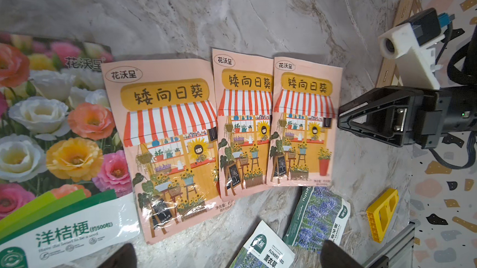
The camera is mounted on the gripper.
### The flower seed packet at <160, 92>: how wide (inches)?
Roughly 3.8 inches.

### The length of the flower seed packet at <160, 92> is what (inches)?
Roughly 6.8 inches at its longest.

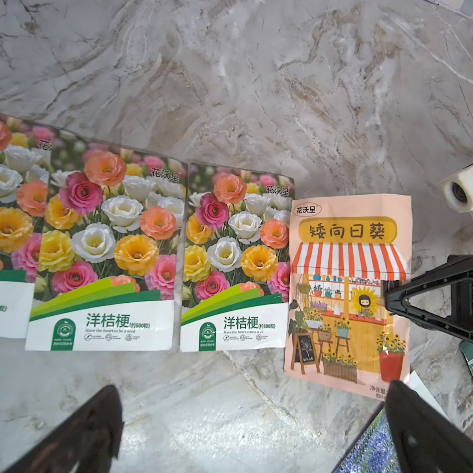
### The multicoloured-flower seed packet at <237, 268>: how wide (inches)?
Roughly 4.3 inches.

